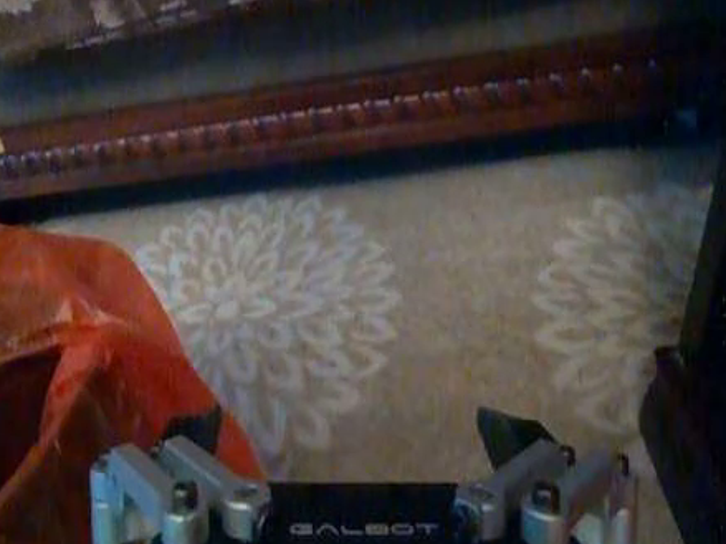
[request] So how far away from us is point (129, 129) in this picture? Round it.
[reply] 30 inches
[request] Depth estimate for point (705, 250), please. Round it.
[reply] 17 inches
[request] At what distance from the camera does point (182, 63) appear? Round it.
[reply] 28 inches
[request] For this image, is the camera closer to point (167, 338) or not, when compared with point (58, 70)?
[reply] Yes
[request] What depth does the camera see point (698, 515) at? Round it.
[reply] 17 inches
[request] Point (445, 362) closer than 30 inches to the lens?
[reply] Yes
